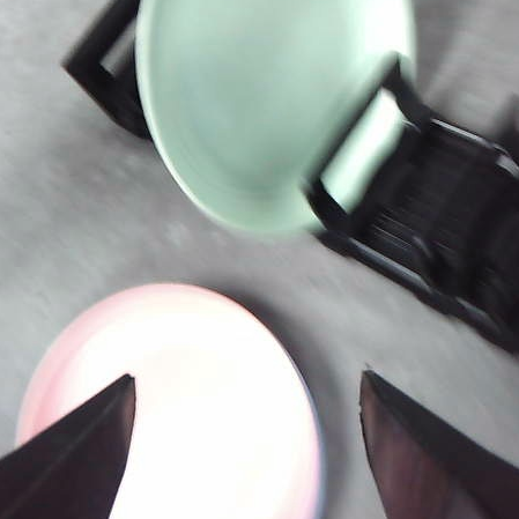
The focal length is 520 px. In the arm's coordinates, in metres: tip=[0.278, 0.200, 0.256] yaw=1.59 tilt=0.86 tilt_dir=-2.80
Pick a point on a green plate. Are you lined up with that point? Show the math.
Green plate: at (252, 75)
Where the gripper would land, going straight down: (372, 460)
Offset right in the image ≈ -0.041 m
Offset up in the image ≈ 0.223 m
Image right, in the arm's axes = (cos(yaw), sin(yaw)) = (cos(1.59), sin(1.59)) = (-0.019, 1.000)
Image up, in the arm's axes = (-sin(yaw), cos(yaw)) = (-1.000, -0.019)
Move = offset right × image right + offset up × image up = -0.041 × (-0.019, 1.000) + 0.223 × (-1.000, -0.019) = (-0.222, -0.045) m
Target = tip + move = (0.278, 0.200) + (-0.222, -0.045) = (0.056, 0.155) m
Length of the move = √((-0.222)² + (-0.045)²) = 0.227 m
Lined up (within 0.02 m)? 0.227 ≥ 0.02, so no
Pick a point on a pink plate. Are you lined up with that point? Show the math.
Pink plate: at (224, 468)
Where the gripper would land, going straight down: (372, 460)
Offset right in the image ≈ -0.093 m
Offset up in the image ≈ -0.004 m
Image right, in the arm's axes = (cos(yaw), sin(yaw)) = (cos(1.59), sin(1.59)) = (-0.019, 1.000)
Image up, in the arm's axes = (-sin(yaw), cos(yaw)) = (-1.000, -0.019)
Move = offset right × image right + offset up × image up = -0.093 × (-0.019, 1.000) + (-0.004) × (-1.000, -0.019) = (0.006, -0.093) m
Target = tip + move = (0.278, 0.200) + (0.006, -0.093) = (0.284, 0.107) m
Length of the move = √(0.006² + (-0.093)²) = 0.093 m
Lined up (within 0.02 m)? 0.093 ≥ 0.02, so no
